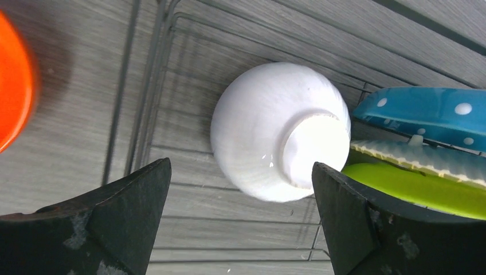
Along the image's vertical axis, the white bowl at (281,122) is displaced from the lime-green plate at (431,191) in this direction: up.
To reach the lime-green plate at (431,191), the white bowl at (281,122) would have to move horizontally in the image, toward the right.
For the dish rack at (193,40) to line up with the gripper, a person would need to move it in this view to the right.
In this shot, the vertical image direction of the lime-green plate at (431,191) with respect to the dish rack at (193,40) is down.
